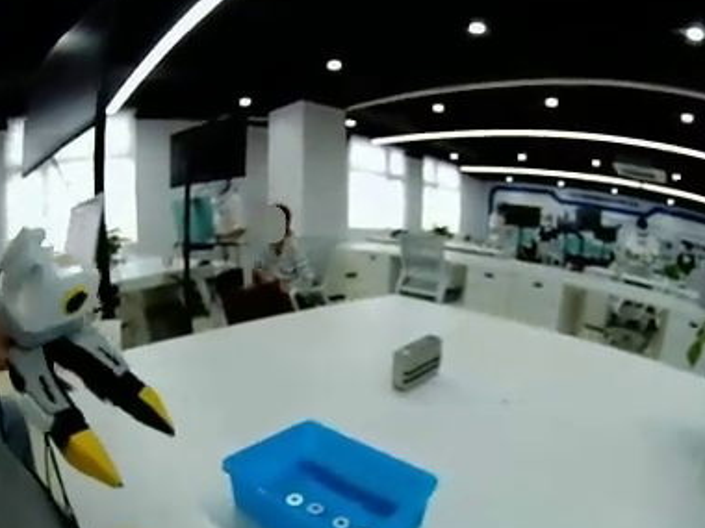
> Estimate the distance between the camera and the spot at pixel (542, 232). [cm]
Approximately 525 centimetres.
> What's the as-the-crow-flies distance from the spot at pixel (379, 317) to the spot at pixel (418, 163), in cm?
Approximately 526 centimetres.
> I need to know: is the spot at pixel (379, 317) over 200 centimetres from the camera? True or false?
False.
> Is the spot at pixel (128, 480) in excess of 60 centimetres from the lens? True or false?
False.
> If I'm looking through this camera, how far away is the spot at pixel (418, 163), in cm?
Approximately 594 centimetres.
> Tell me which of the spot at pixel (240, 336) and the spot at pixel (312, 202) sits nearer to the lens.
The spot at pixel (240, 336).
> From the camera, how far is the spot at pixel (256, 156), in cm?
Approximately 484 centimetres.
